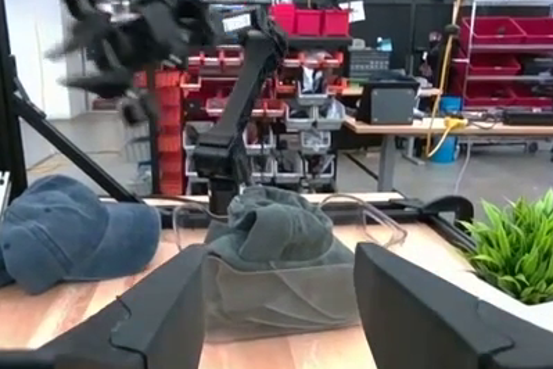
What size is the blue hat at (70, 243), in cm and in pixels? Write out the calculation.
Real span ~ 19.4 cm
Endpoints: (3, 219), (141, 269)
Span in the image = sqrt((141 - 3)**2 + (269 - 219)**2) = 147 px
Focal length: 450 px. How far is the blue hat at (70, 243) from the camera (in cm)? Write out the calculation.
Depth = focal length * real span / span in the image = 450 * 19.4 / 147 = 59.4 cm
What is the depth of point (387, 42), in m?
4.83
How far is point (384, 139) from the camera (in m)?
2.63
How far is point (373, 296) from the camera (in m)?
0.09
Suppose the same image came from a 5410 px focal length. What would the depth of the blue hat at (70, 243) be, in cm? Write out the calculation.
Depth = focal length * real span / span in the image = 5410 * 19.4 / 147 = 714.0 cm
